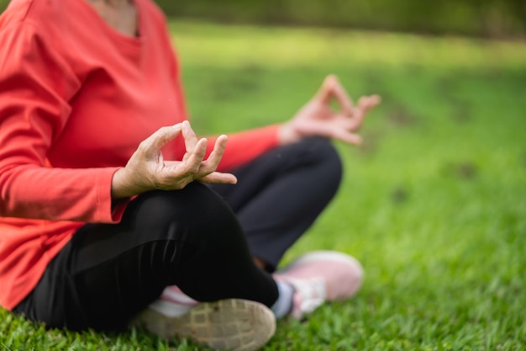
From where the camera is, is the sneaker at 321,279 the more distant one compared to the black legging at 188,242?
yes
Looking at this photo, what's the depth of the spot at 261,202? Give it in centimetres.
161.2 centimetres
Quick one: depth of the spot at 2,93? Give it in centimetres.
130.8 centimetres
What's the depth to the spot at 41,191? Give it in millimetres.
1295 millimetres
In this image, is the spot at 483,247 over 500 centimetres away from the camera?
no
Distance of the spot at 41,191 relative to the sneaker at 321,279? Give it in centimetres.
54.2 centimetres
